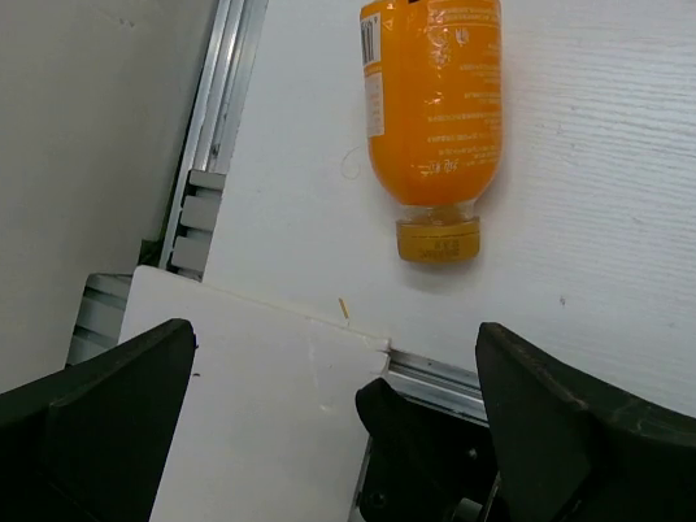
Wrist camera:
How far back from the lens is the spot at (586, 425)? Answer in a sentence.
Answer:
From where the picture was taken, the spot at (586, 425) is about 0.077 m away.
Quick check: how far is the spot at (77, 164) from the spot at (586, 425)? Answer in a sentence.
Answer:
The 3D distance between the spot at (77, 164) and the spot at (586, 425) comes to 0.349 m.
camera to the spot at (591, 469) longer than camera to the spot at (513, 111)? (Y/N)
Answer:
N
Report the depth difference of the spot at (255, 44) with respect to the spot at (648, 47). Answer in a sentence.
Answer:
Taking the spot at (648, 47) as the reference, the spot at (255, 44) is farther away by 0.110 m.
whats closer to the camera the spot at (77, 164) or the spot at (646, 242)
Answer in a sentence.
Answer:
Of the spot at (77, 164) and the spot at (646, 242), the one in front from the camera's view is the spot at (646, 242).
